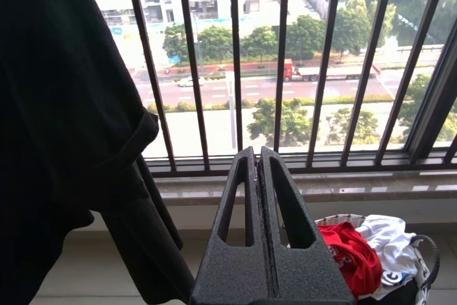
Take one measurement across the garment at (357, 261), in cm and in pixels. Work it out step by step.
Real size ~ 20.3 cm
Opposite edges: (338, 224), (373, 291)
Size in pixels = sqrt((373 - 338)**2 + (291 - 224)**2) = 76 px
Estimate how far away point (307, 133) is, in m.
1.058
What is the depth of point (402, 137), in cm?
109.2
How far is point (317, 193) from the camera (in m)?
1.076
